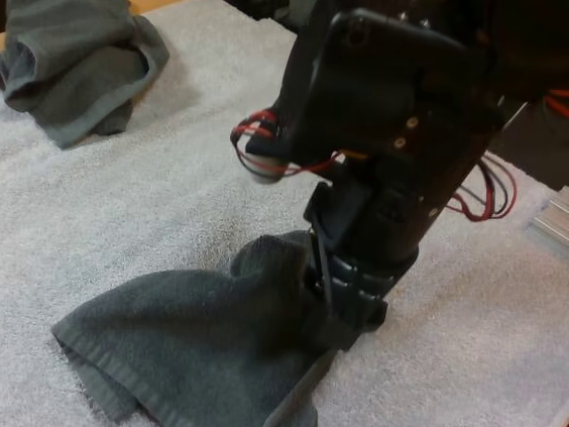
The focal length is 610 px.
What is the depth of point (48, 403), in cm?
36.6
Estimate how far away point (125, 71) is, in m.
0.541
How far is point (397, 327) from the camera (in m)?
0.444
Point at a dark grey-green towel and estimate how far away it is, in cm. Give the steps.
Location: (200, 348)
Endpoints: (107, 414), (313, 347)
Size in the image = sqrt((313 - 107)^2 + (414 - 347)^2) = 217 px
Actual size ≈ 13.7 cm
Depth = focal length * actual size / size in the image = 610 * 13.7 / 217 = 38.5 cm
